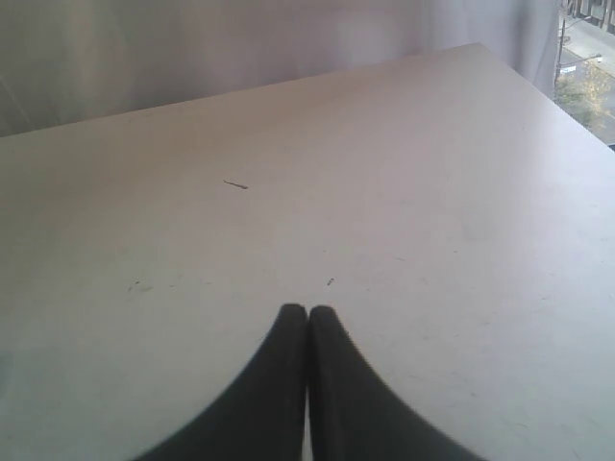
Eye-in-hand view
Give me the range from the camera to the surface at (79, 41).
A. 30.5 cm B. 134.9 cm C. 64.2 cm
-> C.
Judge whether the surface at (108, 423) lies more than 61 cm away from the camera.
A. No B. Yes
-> A.
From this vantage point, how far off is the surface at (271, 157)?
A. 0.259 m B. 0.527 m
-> B.
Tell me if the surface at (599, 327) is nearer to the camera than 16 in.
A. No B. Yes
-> B.
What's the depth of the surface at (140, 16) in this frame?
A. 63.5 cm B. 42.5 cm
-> A.
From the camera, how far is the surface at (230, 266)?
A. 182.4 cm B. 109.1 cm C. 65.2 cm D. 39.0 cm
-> D.
